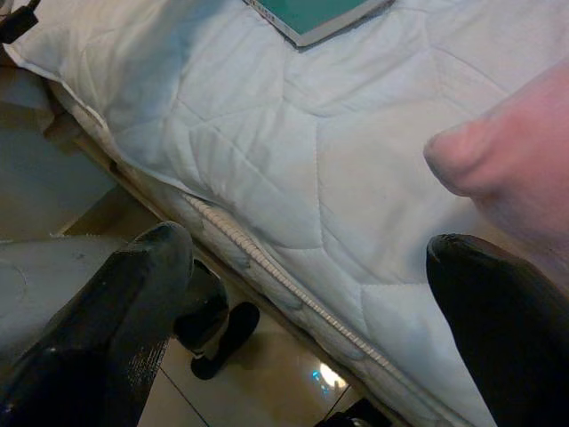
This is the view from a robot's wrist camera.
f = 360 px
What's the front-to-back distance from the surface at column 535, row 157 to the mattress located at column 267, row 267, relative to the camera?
About 18.9 cm further away.
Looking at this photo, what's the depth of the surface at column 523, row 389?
Approximately 6.5 cm.
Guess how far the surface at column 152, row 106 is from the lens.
Estimated at 33.1 cm.
